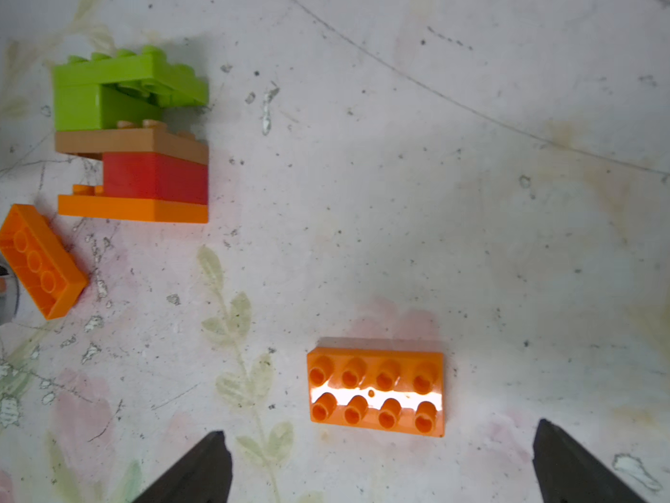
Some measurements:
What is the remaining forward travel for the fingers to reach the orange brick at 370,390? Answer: 4.3 centimetres more.
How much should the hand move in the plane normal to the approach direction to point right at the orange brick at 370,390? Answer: Move the gripper 0.5 centimetres left and 2.4 centimetres down.
